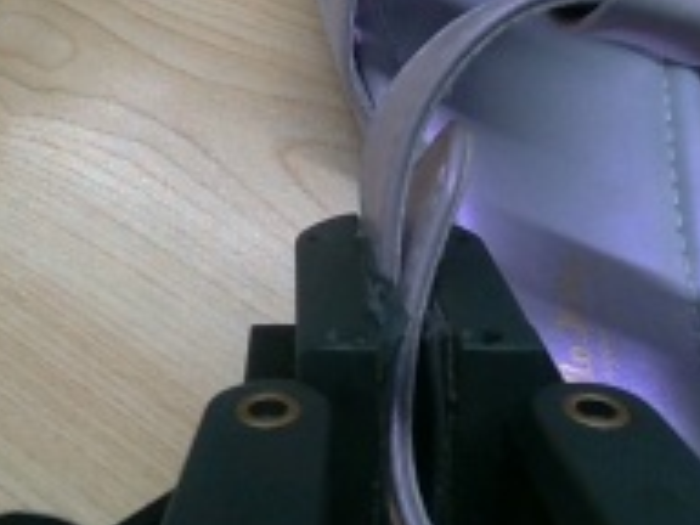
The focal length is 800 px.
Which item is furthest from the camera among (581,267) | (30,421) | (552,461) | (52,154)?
(52,154)

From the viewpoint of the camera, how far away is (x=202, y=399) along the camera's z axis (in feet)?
0.455

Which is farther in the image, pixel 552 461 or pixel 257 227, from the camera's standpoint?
pixel 257 227

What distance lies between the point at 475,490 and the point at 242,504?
0.096 feet

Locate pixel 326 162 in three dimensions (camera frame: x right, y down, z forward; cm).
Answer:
(-0.5, -2.0, 15.5)

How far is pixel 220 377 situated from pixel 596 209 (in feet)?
0.228

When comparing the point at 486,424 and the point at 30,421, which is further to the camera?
the point at 30,421

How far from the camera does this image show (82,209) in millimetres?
155

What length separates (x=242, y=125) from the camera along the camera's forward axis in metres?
0.160

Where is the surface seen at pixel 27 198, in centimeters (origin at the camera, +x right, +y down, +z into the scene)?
(-6.5, -1.3, 15.7)

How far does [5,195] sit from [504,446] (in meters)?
0.120

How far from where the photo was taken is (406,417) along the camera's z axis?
0.085 metres

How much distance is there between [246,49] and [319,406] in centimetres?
11.4

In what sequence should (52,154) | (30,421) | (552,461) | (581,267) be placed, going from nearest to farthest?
(552,461) → (581,267) → (30,421) → (52,154)

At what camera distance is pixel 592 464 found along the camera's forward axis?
65 mm

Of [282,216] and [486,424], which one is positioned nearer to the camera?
[486,424]

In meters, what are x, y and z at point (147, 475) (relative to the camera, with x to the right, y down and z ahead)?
(-0.034, 0.036, 0.135)

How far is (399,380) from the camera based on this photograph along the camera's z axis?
0.282 feet

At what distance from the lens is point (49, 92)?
0.167m

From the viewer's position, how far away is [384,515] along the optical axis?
0.084m

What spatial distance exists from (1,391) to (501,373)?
10.2cm

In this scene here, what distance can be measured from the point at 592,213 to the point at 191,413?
7.5 cm

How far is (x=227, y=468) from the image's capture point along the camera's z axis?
0.063 metres
